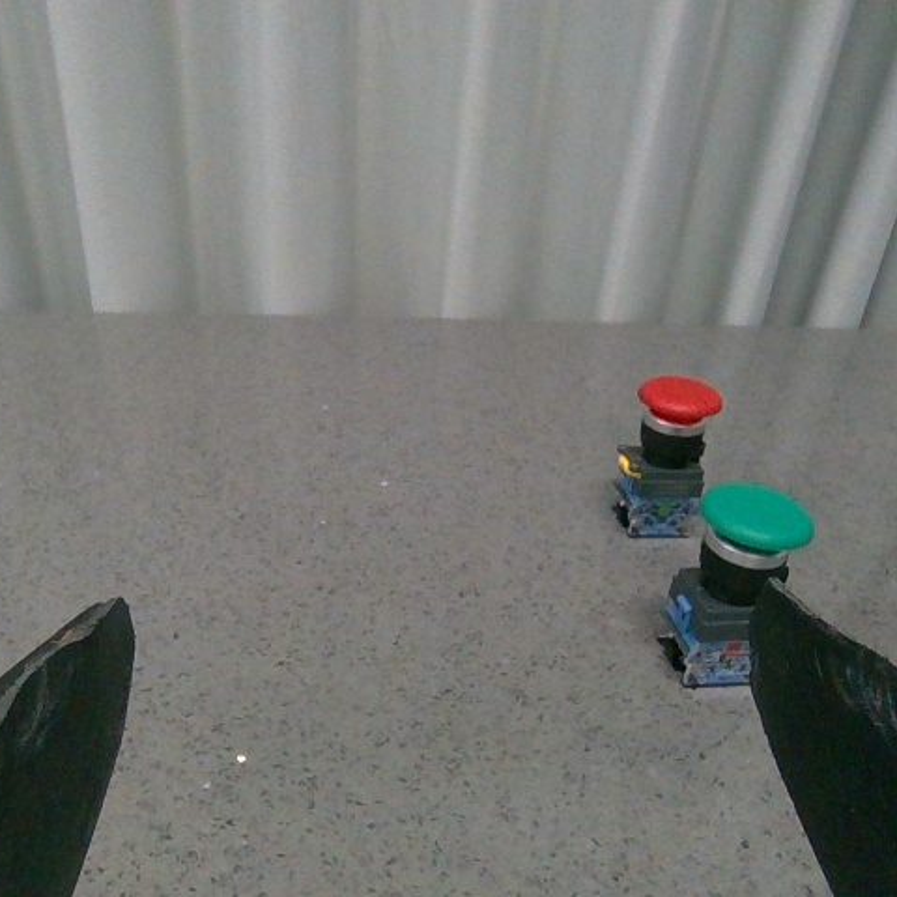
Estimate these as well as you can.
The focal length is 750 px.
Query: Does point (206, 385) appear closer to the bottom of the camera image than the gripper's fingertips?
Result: No.
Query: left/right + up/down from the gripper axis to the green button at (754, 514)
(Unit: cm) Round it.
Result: Go 13 cm to the right and 8 cm down.
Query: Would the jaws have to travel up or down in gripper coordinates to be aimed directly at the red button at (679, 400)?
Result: For pointing at the red button at (679, 400), the required vertical shift in the tool frame is down.
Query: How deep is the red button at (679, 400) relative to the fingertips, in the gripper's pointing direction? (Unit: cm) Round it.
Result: Looks like 24 cm.
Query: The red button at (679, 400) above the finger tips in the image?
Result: Yes.
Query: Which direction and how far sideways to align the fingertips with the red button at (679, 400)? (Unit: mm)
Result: Close to 141 mm to the right.
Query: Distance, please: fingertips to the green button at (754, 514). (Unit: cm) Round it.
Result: That's about 21 cm.
